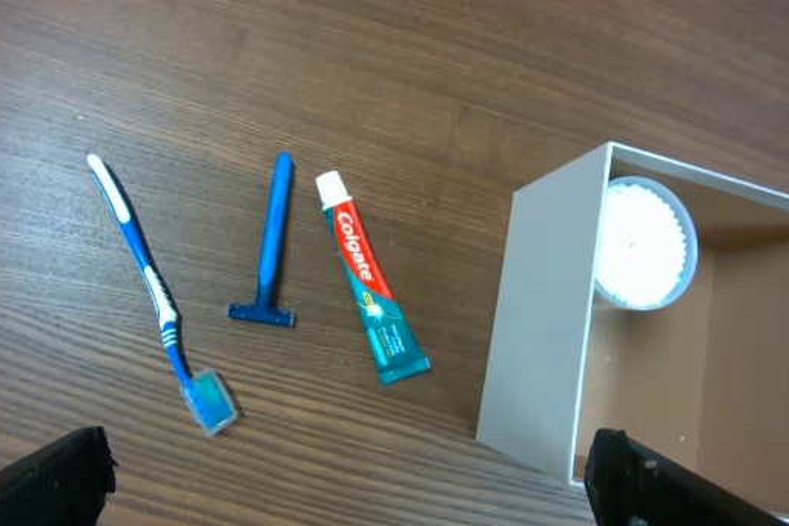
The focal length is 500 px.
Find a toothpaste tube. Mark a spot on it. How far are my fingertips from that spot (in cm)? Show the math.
Where the fingertips would meet: pixel (345, 453), depth ~ 9.5 cm
Toothpaste tube: pixel (399, 358), depth ~ 32.9 cm
Ahead = object depth - fingertip depth = 32.9 - 9.5 = 23.4 cm
Right of the fingertips ~ 3.4 cm
Down from the fingertips ~ 1.9 cm
Distance = sqrt(ahead**2 + right**2 + down**2) = sqrt(23.4**2 + 3.4**2 + 1.9**2) = 23.7 cm
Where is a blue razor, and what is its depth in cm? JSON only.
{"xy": [260, 312], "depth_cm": 31.8}
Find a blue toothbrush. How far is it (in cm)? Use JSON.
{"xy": [201, 388], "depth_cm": 30.4}
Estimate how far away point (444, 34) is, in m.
0.377
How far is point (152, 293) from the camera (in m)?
0.306
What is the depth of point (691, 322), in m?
0.388
